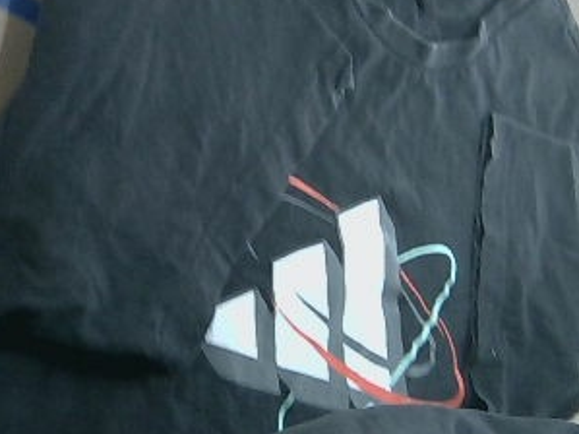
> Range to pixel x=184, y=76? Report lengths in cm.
38.7 cm
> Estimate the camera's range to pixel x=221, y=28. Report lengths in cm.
40.5 cm
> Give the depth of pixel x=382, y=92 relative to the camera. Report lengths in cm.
49.3 cm
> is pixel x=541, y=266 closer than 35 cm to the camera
no
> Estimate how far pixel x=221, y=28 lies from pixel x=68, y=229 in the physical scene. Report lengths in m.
0.119 m
